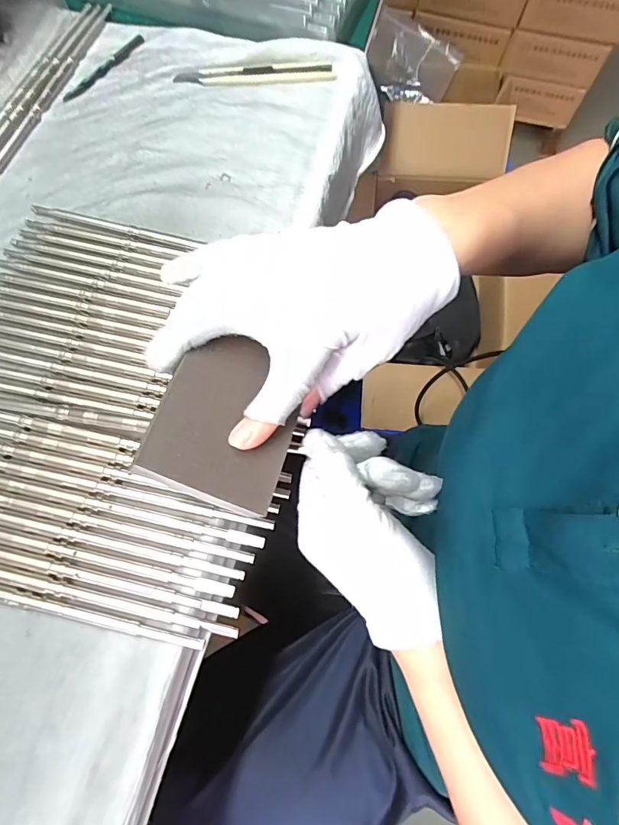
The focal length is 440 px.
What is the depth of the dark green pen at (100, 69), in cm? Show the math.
Edges: (63, 102), (143, 36)
True size parallel to the image plane ≈ 9.8 cm
Size in the image = √((143 − 63)² + (102 − 36)²) = 104 px
Depth = focal length × true size / size in the image = 440 × 9.8 / 104 = 41.5 cm
